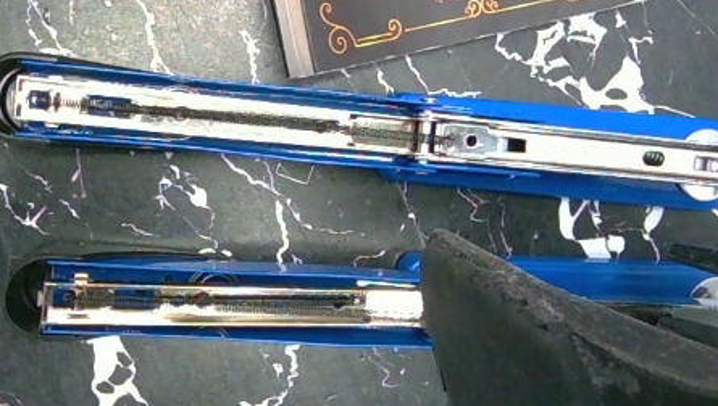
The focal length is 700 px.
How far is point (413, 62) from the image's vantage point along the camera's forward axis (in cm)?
26.2

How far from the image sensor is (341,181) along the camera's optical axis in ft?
0.844

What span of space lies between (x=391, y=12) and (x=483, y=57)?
48mm

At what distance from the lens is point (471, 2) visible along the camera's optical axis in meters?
0.255

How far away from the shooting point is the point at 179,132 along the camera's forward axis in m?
0.210

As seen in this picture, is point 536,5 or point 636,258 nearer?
point 536,5

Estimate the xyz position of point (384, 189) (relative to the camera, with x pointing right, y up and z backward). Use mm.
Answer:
(9, 5, -264)

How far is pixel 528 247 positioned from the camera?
28.9cm

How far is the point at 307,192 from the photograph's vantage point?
253mm

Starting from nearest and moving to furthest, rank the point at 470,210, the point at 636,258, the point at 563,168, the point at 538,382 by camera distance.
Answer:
the point at 538,382 → the point at 563,168 → the point at 470,210 → the point at 636,258

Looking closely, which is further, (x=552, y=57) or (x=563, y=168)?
(x=552, y=57)

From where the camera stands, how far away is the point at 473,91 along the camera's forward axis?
0.893 feet

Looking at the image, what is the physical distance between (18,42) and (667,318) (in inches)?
9.71

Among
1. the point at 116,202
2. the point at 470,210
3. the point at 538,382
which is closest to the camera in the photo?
the point at 538,382

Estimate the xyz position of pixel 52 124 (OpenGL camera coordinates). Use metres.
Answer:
(-0.092, 0.023, -0.198)

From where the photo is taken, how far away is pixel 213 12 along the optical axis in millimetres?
233

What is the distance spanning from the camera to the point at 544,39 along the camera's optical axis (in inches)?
11.04

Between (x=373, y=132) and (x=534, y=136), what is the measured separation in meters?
0.058

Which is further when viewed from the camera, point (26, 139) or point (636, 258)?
point (636, 258)

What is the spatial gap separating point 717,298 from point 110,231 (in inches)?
8.92

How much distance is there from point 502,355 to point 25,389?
178 millimetres

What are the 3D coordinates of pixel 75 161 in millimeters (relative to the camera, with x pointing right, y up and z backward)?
(-95, 13, -221)

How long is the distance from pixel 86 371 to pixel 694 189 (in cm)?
23.8
